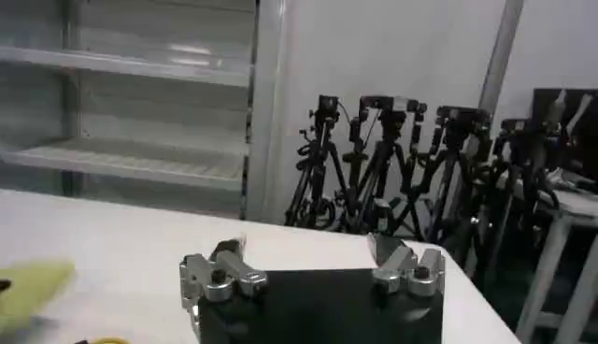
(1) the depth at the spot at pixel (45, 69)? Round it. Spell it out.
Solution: One hundred twenty-eight centimetres.
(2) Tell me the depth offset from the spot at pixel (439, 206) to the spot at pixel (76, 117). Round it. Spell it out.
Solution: Twenty-six centimetres.
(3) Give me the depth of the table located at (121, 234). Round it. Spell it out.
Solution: Fifty-four centimetres.
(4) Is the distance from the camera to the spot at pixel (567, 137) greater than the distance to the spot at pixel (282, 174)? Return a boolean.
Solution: False
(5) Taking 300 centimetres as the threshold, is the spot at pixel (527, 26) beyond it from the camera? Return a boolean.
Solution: False
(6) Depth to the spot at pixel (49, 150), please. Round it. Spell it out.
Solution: One hundred twenty-two centimetres.
